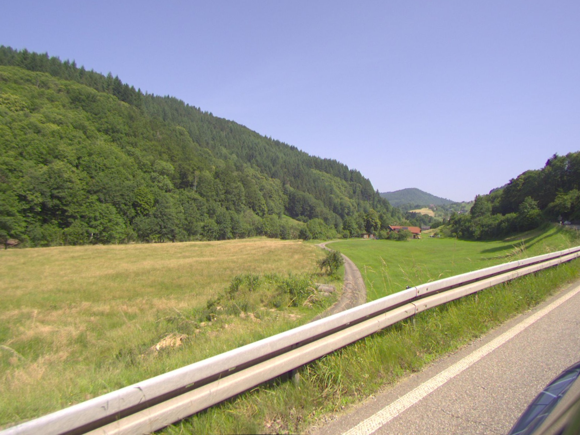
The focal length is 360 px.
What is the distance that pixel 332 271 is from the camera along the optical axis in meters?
64.1

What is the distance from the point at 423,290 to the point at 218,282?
27.8 meters

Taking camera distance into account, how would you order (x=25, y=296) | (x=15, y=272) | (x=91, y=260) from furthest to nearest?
1. (x=91, y=260)
2. (x=15, y=272)
3. (x=25, y=296)

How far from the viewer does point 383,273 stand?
6754cm

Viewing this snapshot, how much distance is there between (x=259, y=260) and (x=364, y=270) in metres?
21.5

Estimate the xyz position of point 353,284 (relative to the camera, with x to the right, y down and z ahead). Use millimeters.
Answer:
(8724, 8843, 50443)

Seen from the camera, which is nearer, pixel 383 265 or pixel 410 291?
pixel 410 291

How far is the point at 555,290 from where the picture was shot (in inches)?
321

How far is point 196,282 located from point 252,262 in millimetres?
21386

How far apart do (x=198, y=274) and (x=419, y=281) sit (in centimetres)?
3245

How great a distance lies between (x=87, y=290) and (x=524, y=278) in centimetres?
4312

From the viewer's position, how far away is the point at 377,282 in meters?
53.4

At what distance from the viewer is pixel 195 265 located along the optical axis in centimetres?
6090

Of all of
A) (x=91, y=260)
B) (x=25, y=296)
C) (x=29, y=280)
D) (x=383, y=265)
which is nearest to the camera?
(x=25, y=296)

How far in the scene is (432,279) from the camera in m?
51.8

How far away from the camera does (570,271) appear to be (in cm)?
995

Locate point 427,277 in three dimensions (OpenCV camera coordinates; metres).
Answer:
(19.54, 8.32, 53.19)

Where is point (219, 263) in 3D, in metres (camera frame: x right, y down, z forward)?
(-13.17, 8.29, 66.38)

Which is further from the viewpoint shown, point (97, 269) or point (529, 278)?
point (97, 269)

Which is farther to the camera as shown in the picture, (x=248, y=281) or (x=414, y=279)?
(x=414, y=279)

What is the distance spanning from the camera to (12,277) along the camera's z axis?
4903cm

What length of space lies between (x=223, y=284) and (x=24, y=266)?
3646cm

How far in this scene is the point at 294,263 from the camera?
7736cm
